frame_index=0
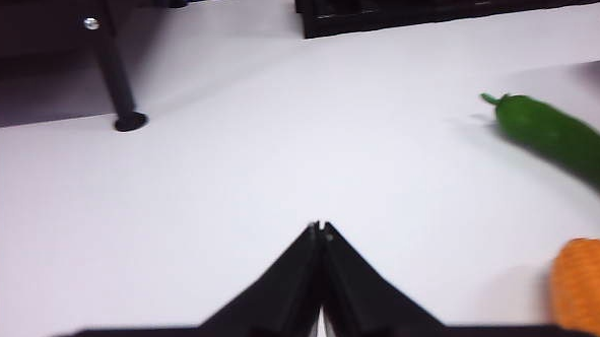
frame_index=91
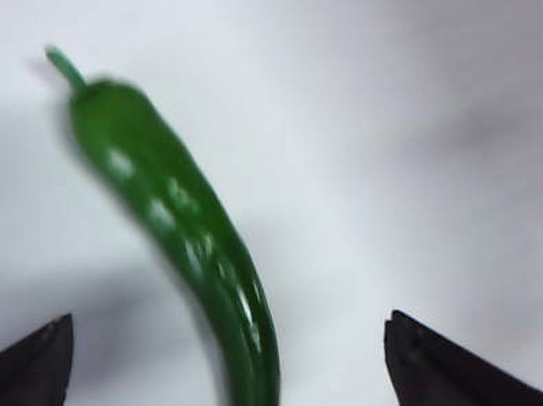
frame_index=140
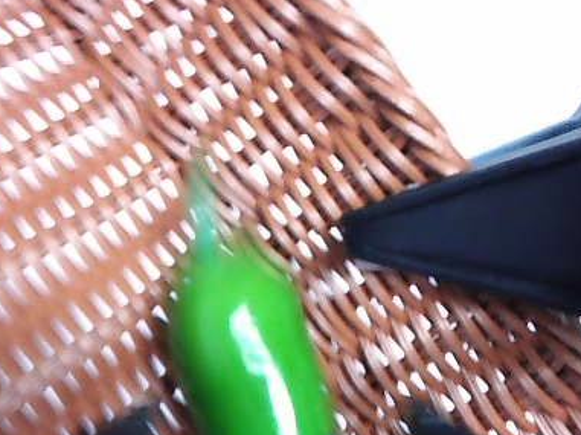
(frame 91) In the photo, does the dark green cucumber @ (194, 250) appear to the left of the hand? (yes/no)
yes
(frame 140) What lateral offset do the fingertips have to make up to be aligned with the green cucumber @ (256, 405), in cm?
It's 0.5 centimetres left.
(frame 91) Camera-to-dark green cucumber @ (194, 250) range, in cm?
The depth is 21.6 centimetres.
